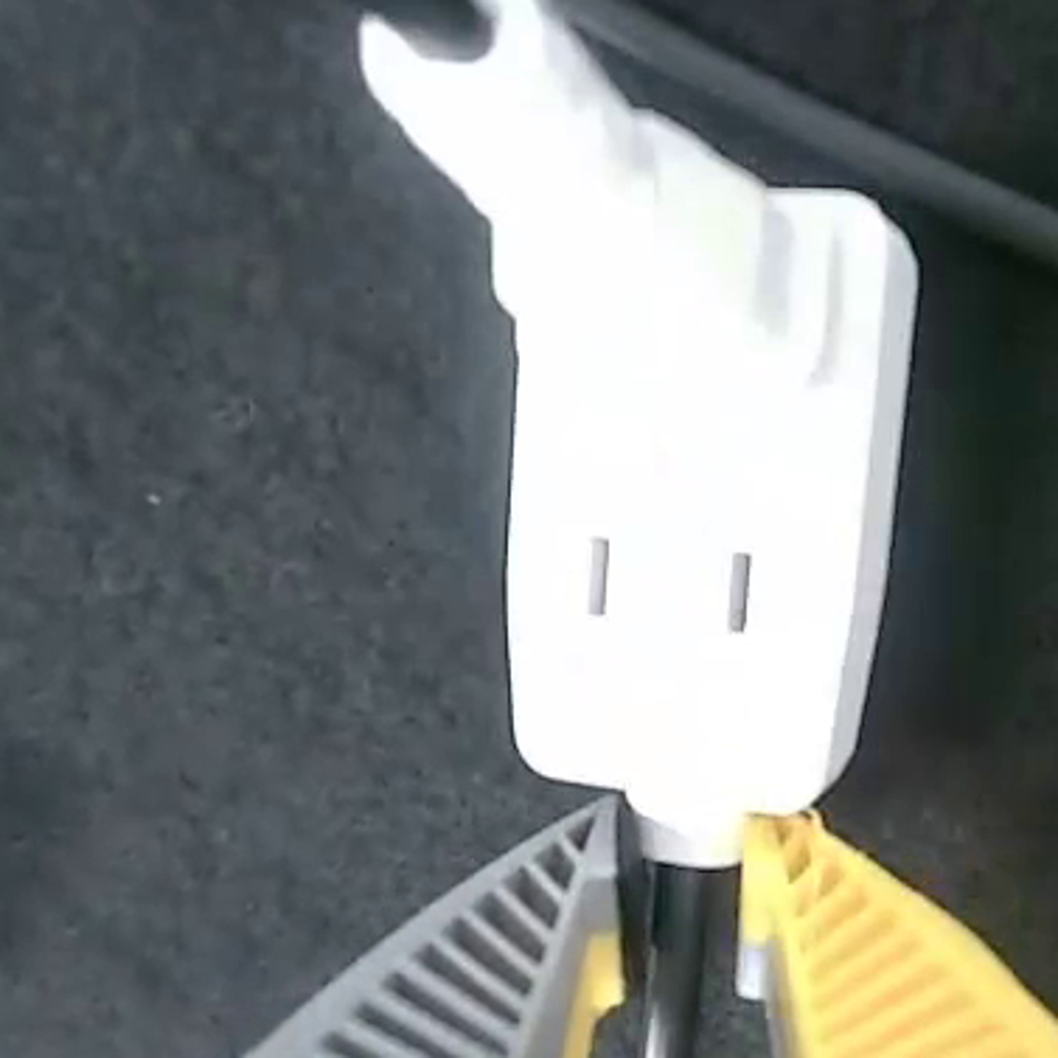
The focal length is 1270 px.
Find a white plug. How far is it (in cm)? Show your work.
Position in the image: (708, 321)
Edge pixels: (513, 446), (907, 356)
Apparent span = √((907 − 513)² + (446 − 356)²) = 404 px
Physical span ≈ 3.3 cm
Depth = focal length × physical span / apparent span = 1270 × 3.3 / 404 = 10.4 cm
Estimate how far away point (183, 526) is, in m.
0.13
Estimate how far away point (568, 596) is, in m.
0.11
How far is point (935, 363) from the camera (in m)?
0.12
